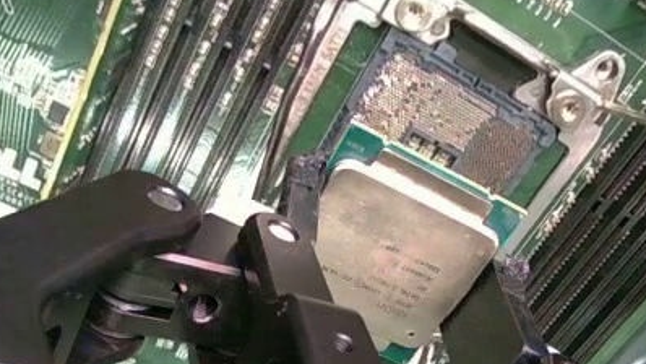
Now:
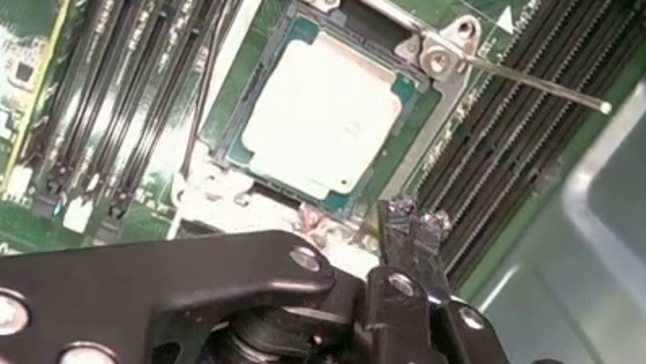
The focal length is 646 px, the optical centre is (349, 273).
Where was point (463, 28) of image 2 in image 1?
[602, 67]
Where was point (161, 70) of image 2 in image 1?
[222, 113]
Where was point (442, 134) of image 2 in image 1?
[563, 196]
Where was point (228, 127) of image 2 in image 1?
hidden
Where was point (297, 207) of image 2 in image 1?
hidden
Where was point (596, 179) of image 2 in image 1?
out of view
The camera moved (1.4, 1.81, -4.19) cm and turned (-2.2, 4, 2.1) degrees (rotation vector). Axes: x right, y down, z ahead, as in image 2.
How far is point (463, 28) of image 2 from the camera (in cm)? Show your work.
In image 1: (602, 67)
Lens distortion: small
Without the rotation = (602, 67) rotated by (2.2, -4, -2.1) degrees = (546, 36)
Parallax in x = 546 - 463 = 83 px
Pixels from centre = 546 - 349 = 197 px
Depth = (focal length × move right - pixels from centre × move ahead) / parallax = (646 × 1.4 - 197 × (-4.19)) / 83 = (904.4 - (-825.43)) / 83 = 1729.83 / 83 = 20.8 cm
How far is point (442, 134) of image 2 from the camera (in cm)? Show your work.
In image 1: (563, 196)
Lens distortion: small
Without the rotation = (563, 196) rotated by (2.2, -4, -2.1) degrees = (512, 166)
Parallax in x = 512 - 442 = 70 px
Pixels from centre = 512 - 349 = 163 px
Depth = (focal length × move right - pixels from centre × move ahead) / parallax = (646 × 1.4 - 163 × (-4.19)) / 70 = (904.4 - (-682.97)) / 70 = 1587.37 / 70 = 22.7 cm
